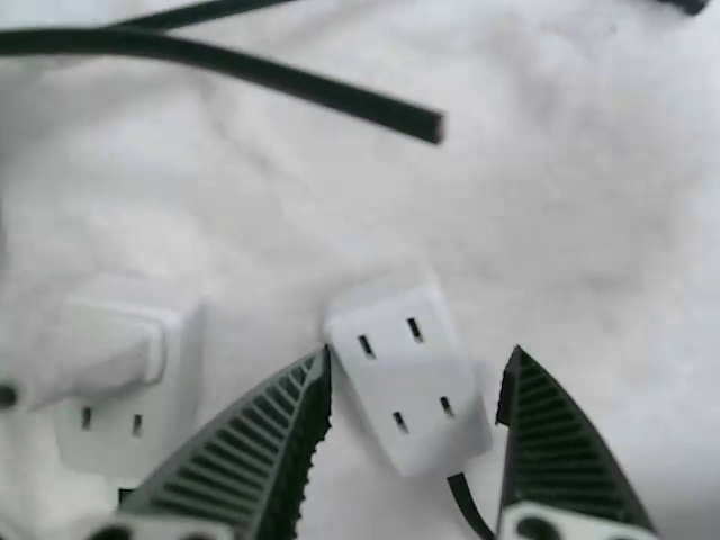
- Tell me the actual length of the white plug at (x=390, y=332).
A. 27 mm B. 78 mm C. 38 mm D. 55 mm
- D. 55 mm
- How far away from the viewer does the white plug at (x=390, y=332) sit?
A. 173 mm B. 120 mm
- B. 120 mm
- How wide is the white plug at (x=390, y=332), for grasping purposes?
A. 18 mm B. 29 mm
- B. 29 mm
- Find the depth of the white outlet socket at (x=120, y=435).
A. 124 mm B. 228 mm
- A. 124 mm
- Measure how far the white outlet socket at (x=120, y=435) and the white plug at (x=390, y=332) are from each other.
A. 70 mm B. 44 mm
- A. 70 mm
